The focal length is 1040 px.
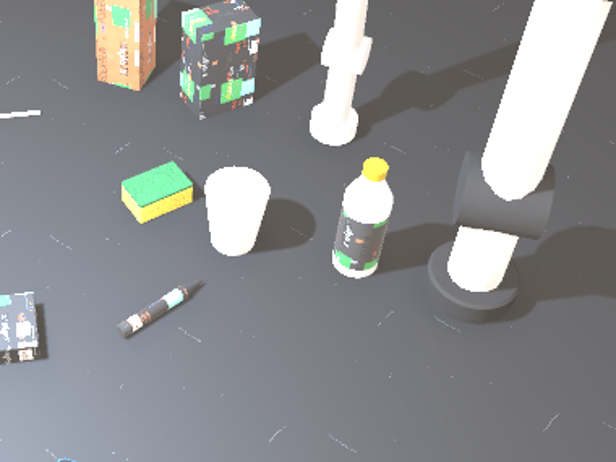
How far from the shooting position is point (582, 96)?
174.2cm

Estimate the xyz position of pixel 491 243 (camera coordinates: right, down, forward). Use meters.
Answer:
(0.224, 0.016, 1.318)

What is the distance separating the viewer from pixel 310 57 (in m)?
1.740

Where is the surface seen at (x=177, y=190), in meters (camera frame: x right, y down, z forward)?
(-0.182, -0.057, 1.447)

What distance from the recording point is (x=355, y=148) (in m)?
1.601

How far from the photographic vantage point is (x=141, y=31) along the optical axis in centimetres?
156.4

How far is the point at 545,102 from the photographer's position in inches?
45.18

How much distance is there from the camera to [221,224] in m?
1.374

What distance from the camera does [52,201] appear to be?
4.777ft

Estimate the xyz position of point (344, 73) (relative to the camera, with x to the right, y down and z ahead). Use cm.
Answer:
(5.1, -22.6, 151.3)

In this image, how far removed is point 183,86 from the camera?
5.288ft

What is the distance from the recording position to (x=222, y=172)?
139.8 centimetres
